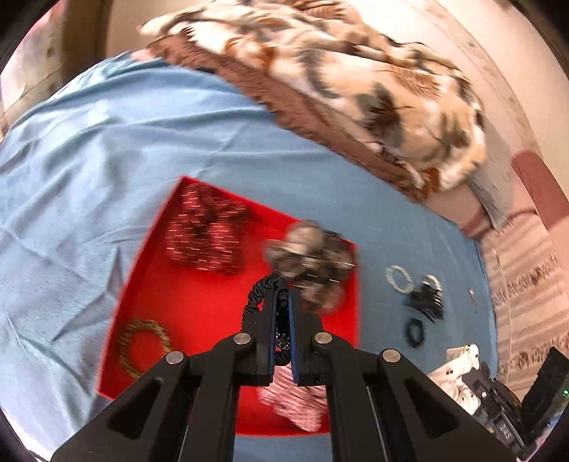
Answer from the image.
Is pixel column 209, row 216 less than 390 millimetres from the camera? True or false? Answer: true
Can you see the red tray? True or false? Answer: true
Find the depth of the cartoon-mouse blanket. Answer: I can't tell, because I don't see any cartoon-mouse blanket.
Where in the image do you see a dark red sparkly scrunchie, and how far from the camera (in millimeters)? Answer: column 204, row 236, 210 millimetres
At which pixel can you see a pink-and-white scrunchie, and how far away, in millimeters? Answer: column 295, row 401, 158 millimetres
